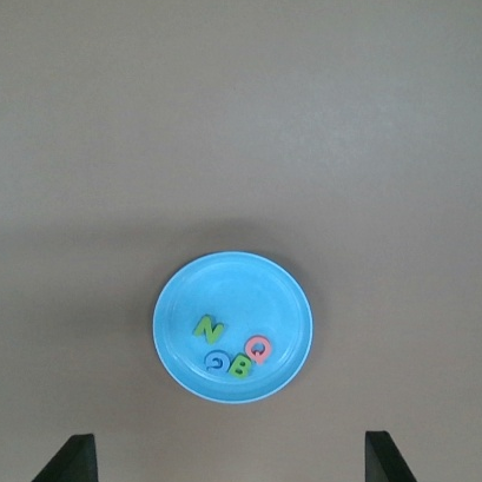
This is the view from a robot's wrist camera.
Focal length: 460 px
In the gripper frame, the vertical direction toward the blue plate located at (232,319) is down.
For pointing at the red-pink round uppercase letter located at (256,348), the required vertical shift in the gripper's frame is down.
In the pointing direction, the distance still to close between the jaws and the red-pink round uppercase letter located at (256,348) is 419 millimetres.
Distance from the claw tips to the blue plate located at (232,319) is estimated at 422 millimetres.
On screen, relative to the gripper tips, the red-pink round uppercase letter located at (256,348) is higher.
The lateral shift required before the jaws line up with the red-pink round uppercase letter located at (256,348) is 9 millimetres right.
